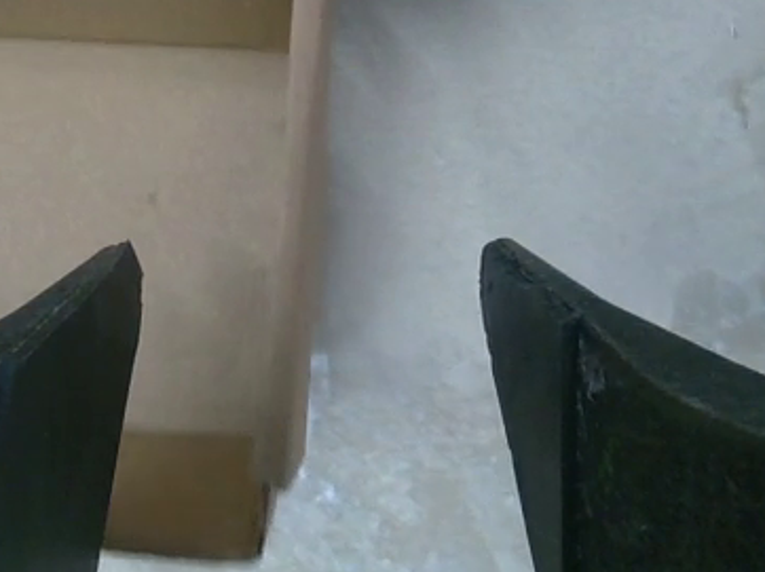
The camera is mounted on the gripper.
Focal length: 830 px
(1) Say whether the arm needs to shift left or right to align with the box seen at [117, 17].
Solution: Left
